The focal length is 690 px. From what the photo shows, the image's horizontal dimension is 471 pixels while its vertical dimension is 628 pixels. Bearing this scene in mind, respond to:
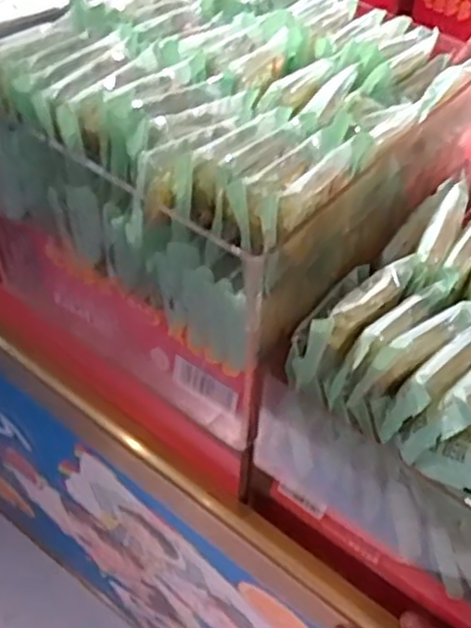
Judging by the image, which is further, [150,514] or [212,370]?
[150,514]

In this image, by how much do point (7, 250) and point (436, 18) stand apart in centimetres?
60.0

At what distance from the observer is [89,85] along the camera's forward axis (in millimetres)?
437

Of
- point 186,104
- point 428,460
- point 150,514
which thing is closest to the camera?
point 428,460

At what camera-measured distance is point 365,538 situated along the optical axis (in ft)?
1.56

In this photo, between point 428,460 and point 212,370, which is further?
point 212,370

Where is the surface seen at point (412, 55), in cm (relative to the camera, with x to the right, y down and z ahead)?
(13.1, -18.9, 51.1)

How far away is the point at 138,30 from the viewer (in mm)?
478

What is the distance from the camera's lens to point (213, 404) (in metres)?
0.48

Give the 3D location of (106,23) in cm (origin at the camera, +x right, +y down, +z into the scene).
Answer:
(-8.2, -18.8, 47.2)

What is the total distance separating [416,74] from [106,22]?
223 millimetres

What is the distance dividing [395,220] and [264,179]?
0.16 metres

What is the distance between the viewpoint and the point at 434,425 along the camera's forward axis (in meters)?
0.36

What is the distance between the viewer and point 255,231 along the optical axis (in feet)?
1.26

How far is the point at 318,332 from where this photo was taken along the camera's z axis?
0.36m

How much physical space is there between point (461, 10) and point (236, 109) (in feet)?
1.77

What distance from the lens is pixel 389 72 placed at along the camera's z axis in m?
0.49

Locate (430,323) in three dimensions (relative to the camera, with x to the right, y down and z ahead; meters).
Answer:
(0.111, 0.006, 0.383)

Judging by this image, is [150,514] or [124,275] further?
[150,514]

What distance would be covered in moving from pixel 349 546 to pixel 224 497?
0.352 ft

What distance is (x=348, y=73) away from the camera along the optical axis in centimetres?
47.5

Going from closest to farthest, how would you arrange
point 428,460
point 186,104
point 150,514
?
point 428,460
point 186,104
point 150,514

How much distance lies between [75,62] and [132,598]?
0.81 m
